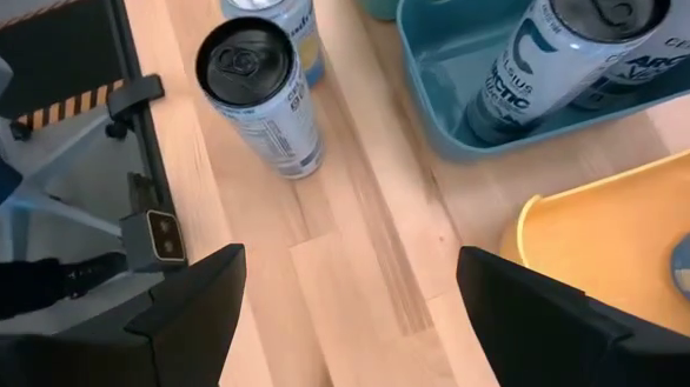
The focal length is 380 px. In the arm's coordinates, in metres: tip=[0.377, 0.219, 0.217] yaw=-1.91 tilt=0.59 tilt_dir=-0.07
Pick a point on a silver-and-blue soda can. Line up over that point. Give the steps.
Silver-and-blue soda can: pixel (664, 51)
Spot straight below the gripper: (376, 266)
Gap right in the picture ~ 0.187 m
Gap up in the picture ~ 0.131 m
Picture right, in the arm's axes = (cos(yaw), sin(yaw)) = (cos(-1.91), sin(-1.91)) = (-0.333, -0.943)
Picture up, in the arm's axes = (-sin(yaw), cos(yaw)) = (0.943, -0.333)
Move = gap right * picture right + gap up * picture up = 0.187 * (-0.333, -0.943) + 0.131 * (0.943, -0.333) = (0.061, -0.220) m
Target = tip + move = (0.377, 0.219) + (0.061, -0.220) = (0.438, -0.001) m
Length of the move = sqrt(0.061**2 + (-0.220)**2) = 0.228 m
Already lined up (within 0.02 m)? 0.228 >= 0.02, so no
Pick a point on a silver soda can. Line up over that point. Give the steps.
Silver soda can: pixel (249, 69)
Spot straight below the gripper: (376, 266)
Gap right in the picture ~ -0.059 m
Gap up in the picture ~ 0.101 m
Picture right, in the arm's axes = (cos(yaw), sin(yaw)) = (cos(-1.91), sin(-1.91)) = (-0.333, -0.943)
Picture up, in the arm's axes = (-sin(yaw), cos(yaw)) = (0.943, -0.333)
Move = gap right * picture right + gap up * picture up = -0.059 * (-0.333, -0.943) + 0.101 * (0.943, -0.333) = (0.115, 0.022) m
Target = tip + move = (0.377, 0.219) + (0.115, 0.022) = (0.492, 0.241) m
Length of the move = sqrt(0.115**2 + 0.022**2) = 0.117 m
Already lined up (within 0.02 m)? 0.117 >= 0.02, so no
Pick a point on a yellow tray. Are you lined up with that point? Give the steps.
Yellow tray: pixel (594, 235)
Spot straight below the gripper: (376, 266)
Gap right in the picture ~ 0.175 m
Gap up in the picture ~ 0.024 m
Picture right, in the arm's axes = (cos(yaw), sin(yaw)) = (cos(-1.91), sin(-1.91)) = (-0.333, -0.943)
Picture up, in the arm's axes = (-sin(yaw), cos(yaw)) = (0.943, -0.333)
Move = gap right * picture right + gap up * picture up = 0.175 * (-0.333, -0.943) + 0.024 * (0.943, -0.333) = (-0.036, -0.173) m
Target = tip + move = (0.377, 0.219) + (-0.036, -0.173) = (0.341, 0.046) m
Length of the move = sqrt((-0.036)**2 + (-0.173)**2) = 0.177 m
Lined up (within 0.02 m)? 0.177 >= 0.02, so no
